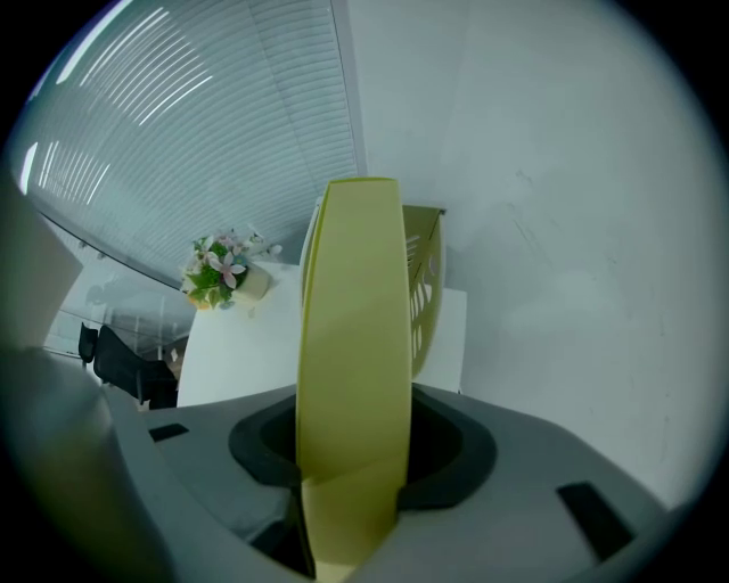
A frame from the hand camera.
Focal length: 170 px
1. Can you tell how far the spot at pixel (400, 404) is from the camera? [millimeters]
67 millimeters
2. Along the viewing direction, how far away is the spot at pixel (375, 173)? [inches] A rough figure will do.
20 inches
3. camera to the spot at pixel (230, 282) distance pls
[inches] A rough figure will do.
12 inches
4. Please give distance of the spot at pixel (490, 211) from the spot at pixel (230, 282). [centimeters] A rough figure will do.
66 centimeters
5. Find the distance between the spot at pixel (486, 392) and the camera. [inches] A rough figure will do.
23 inches
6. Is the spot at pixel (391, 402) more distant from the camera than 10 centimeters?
no
